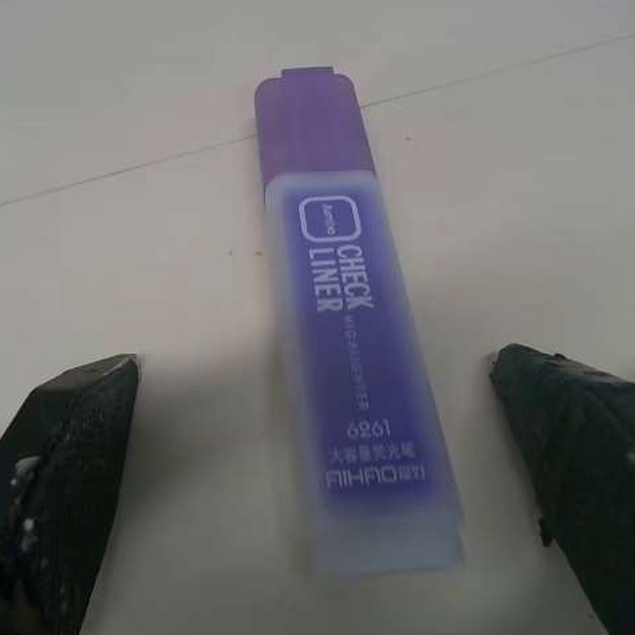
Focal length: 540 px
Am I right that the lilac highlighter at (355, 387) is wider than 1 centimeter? Yes
